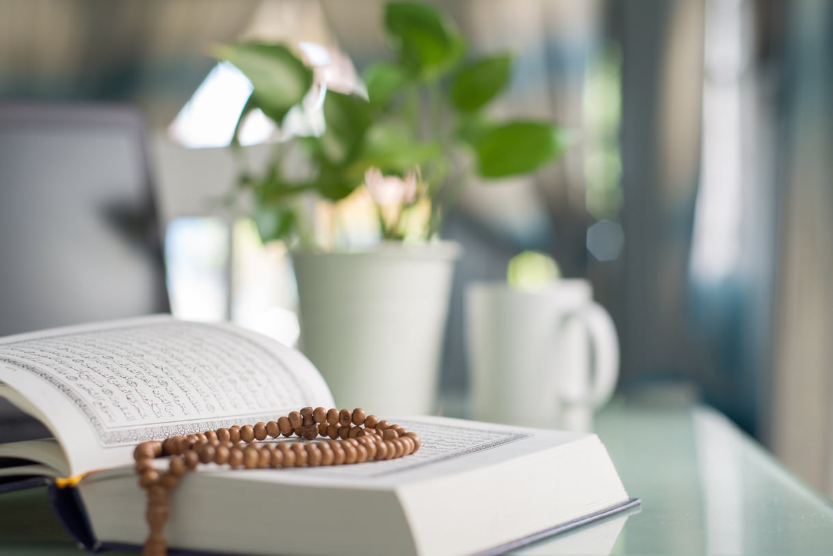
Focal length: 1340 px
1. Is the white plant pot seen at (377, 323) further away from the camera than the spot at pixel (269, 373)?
Yes.
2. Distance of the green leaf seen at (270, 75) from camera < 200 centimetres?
Yes.
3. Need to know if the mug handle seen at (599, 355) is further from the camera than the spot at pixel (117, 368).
Yes.
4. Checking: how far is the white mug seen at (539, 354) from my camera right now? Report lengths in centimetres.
Approximately 98.0 centimetres.
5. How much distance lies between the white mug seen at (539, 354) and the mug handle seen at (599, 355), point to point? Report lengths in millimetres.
Approximately 44 millimetres.
